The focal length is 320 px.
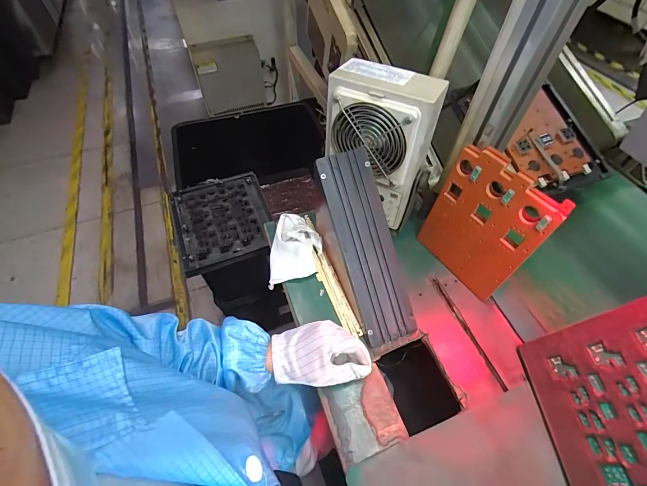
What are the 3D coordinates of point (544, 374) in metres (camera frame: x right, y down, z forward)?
(0.286, 0.169, 0.416)

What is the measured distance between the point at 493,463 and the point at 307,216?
449 millimetres

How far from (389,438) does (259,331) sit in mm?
217

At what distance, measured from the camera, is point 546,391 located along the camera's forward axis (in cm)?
40.9

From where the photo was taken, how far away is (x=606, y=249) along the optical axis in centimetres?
60.4

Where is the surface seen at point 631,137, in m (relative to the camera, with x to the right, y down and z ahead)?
(0.398, -0.136, 0.416)

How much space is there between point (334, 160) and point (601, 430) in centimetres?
43.9

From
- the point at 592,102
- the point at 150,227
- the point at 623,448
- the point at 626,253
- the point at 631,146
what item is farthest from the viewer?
the point at 150,227

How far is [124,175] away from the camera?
1.88 m

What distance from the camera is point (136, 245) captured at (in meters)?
1.69

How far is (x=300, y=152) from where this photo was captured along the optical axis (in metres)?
1.26

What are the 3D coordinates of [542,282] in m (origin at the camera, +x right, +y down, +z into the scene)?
(0.369, 0.067, 0.542)

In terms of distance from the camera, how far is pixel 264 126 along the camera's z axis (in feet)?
3.86

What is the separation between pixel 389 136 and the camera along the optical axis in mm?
450

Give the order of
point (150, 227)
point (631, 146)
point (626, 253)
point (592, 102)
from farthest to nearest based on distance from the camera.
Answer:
1. point (150, 227)
2. point (592, 102)
3. point (626, 253)
4. point (631, 146)

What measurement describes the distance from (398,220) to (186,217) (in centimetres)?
56.2

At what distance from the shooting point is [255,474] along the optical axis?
0.27m

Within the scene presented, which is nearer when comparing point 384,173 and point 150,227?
point 384,173

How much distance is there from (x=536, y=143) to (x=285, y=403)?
68.5 cm

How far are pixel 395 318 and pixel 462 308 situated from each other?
5.28 inches

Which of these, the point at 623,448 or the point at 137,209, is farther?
the point at 137,209

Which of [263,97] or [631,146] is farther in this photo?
[263,97]

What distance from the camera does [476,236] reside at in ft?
1.57
